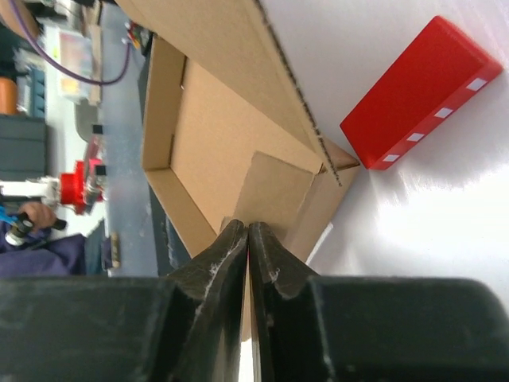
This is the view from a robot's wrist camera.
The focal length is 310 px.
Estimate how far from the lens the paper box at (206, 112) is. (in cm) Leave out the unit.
27
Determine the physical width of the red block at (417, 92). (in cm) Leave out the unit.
3
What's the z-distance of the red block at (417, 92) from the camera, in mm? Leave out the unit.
119
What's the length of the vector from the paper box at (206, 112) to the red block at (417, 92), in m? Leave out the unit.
0.18
